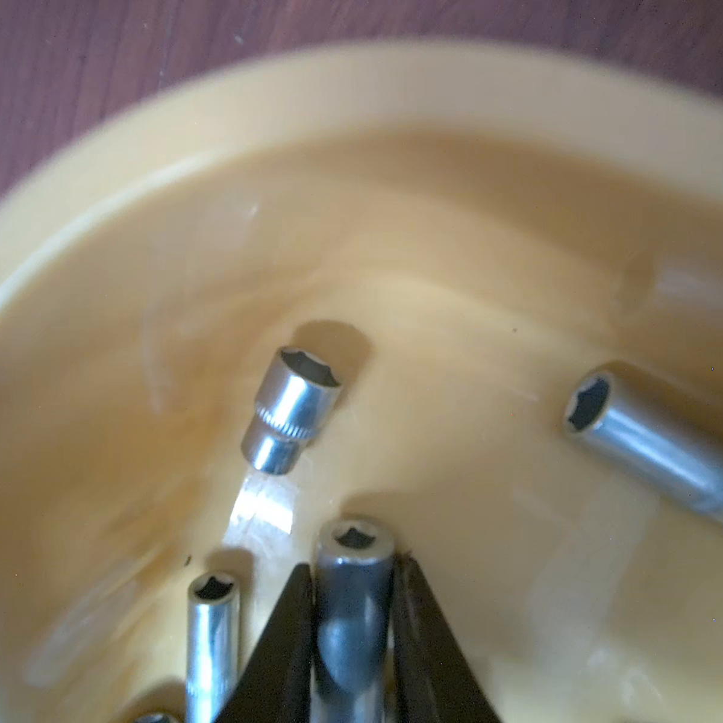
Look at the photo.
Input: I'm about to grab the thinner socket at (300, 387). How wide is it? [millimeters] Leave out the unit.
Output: 15
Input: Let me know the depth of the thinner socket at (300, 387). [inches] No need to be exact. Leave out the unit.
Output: 3
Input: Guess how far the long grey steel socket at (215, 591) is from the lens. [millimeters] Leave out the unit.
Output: 96
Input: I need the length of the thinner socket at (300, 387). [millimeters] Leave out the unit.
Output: 26
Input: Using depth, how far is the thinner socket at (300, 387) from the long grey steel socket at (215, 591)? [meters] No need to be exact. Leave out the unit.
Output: 0.05
